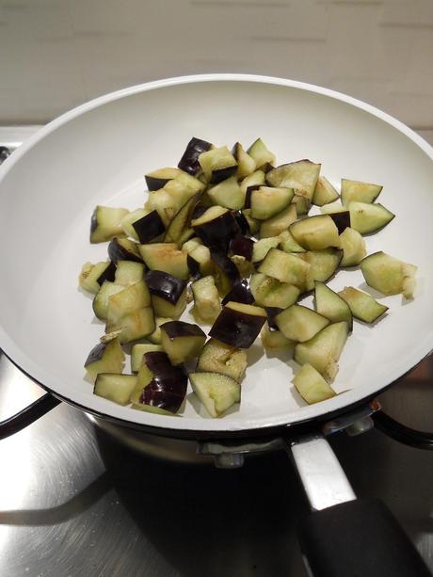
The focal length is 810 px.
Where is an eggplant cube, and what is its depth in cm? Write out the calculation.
Location: (238, 324)
Edges: (210, 335), (265, 313)
Apparent size = √((265 − 210)² + (335 − 313)²) = 59 px
Physical size ≈ 3.1 cm
Distance from the camera = focal length × physical size ÷ apparent size = 810 × 3.1 ÷ 59 = 42.6 cm
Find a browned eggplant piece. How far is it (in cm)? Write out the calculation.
Location: (159, 384)
Edges: (158, 411), (160, 352)
Apparent size = √((160 − 158)² + (411 − 352)²) = 59 px
Physical size ≈ 2.9 cm
Distance from the camera = focal length × physical size ÷ apparent size = 810 × 2.9 ÷ 59 = 39.8 cm
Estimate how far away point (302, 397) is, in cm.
40.4
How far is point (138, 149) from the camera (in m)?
0.536
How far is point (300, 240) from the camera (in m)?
0.463
